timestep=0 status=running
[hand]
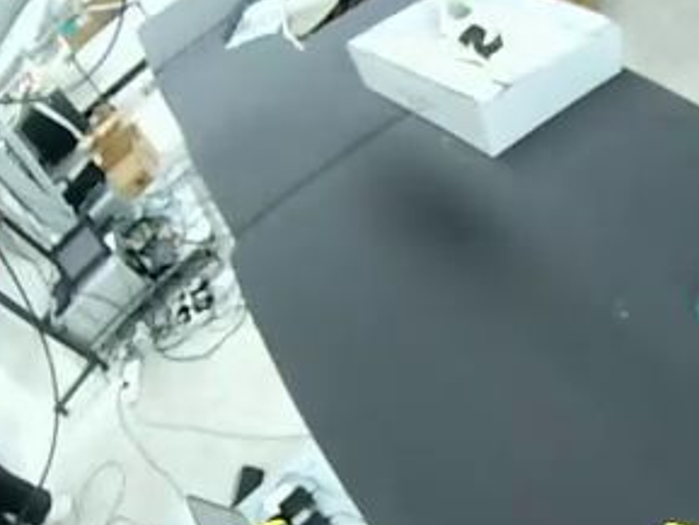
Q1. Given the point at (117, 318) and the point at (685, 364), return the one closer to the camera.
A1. It's the point at (685, 364).

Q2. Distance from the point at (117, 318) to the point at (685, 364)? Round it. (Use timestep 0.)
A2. Straight line: 215cm.

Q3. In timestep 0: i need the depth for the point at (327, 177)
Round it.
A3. Depth: 84cm.

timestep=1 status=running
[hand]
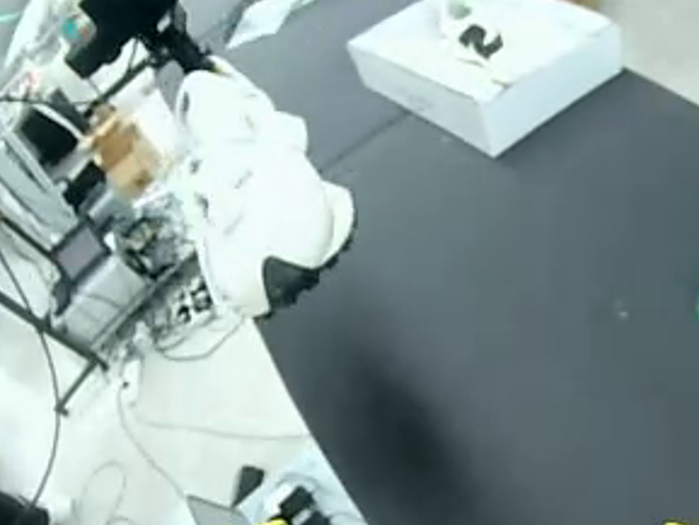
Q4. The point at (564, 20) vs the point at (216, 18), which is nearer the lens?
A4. Closer: the point at (564, 20)

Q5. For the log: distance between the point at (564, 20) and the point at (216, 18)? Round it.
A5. Approximately 150cm.

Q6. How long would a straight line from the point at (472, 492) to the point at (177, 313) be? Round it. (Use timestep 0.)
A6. I get 178cm.

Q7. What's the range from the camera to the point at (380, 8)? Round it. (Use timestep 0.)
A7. I'd say 121cm.

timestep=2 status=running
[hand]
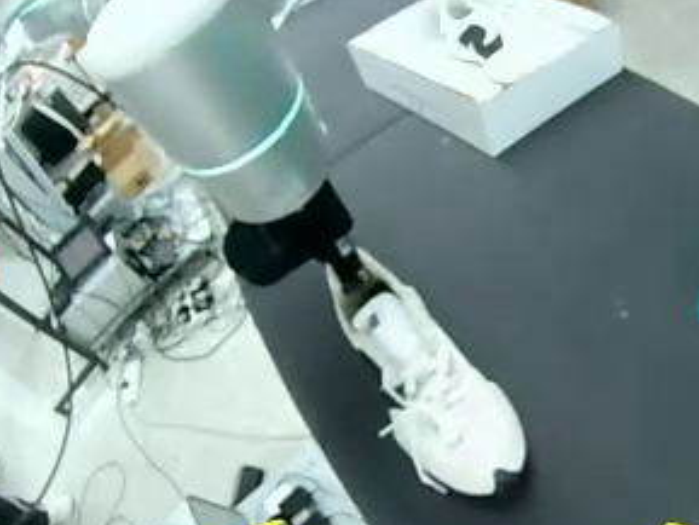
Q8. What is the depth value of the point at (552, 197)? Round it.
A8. Approximately 62cm.

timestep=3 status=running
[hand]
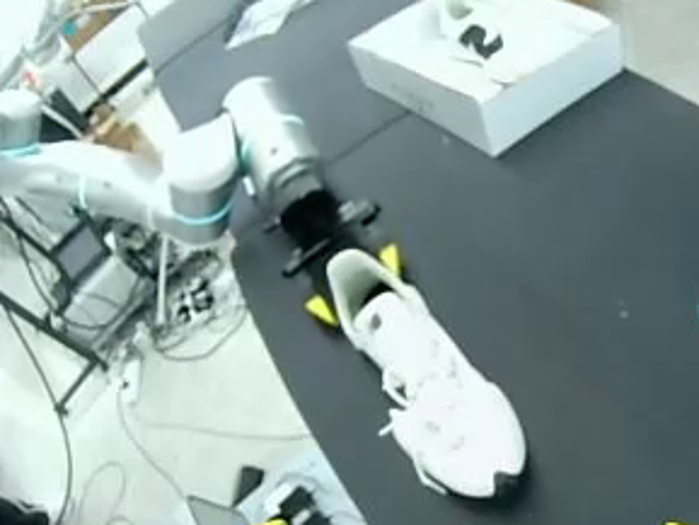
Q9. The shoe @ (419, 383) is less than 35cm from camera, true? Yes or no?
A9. no

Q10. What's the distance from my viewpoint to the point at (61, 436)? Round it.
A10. That's 205cm.

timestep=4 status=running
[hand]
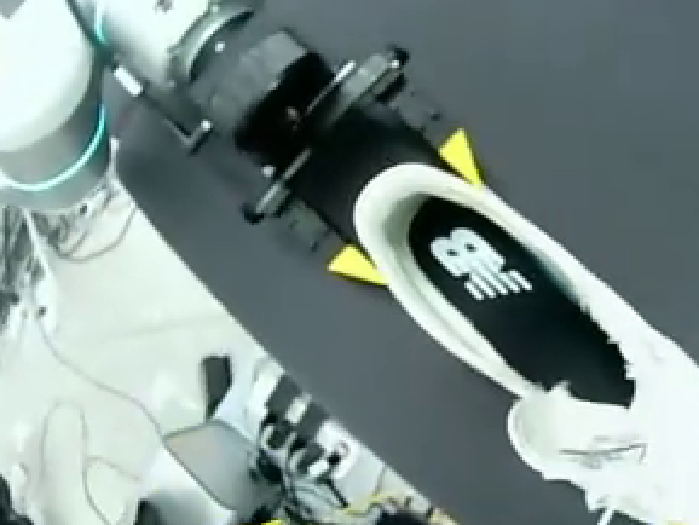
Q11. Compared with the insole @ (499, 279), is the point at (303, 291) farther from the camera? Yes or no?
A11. yes

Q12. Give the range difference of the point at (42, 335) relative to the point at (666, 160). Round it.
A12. Around 133cm deeper.

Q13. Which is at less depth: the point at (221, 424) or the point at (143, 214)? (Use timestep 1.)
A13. The point at (221, 424) is closer to the camera.

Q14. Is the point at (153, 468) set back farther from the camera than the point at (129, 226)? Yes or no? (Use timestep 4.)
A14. no

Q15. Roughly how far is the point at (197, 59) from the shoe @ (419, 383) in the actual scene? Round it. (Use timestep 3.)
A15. ~150cm

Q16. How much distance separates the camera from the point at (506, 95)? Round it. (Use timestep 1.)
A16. Its depth is about 65cm.

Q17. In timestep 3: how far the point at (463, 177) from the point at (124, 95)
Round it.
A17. The distance is about 465cm.

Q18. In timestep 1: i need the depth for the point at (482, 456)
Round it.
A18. Close to 47cm.

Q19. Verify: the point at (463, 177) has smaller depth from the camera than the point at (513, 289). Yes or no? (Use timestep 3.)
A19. no

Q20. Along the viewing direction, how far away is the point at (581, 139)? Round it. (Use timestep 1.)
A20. 66cm from the camera.

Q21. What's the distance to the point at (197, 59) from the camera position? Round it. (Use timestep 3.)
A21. The point at (197, 59) sits about 157cm away.

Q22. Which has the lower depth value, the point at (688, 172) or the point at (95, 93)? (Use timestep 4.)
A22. Pretty sure it's the point at (688, 172).

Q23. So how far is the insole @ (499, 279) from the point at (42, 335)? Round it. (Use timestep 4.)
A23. I'd say 182cm.

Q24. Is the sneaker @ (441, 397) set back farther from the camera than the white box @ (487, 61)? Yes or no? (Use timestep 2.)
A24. no

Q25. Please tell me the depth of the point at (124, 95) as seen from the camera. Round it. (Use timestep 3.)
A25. About 441cm.

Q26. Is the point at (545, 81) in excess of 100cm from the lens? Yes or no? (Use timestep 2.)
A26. no

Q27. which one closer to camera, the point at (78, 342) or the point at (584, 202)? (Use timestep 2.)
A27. The nearer one is the point at (584, 202).

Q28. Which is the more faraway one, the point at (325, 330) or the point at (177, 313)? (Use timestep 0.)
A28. The more distant is the point at (177, 313).

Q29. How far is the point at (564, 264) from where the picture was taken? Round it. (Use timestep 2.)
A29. 55cm or so.

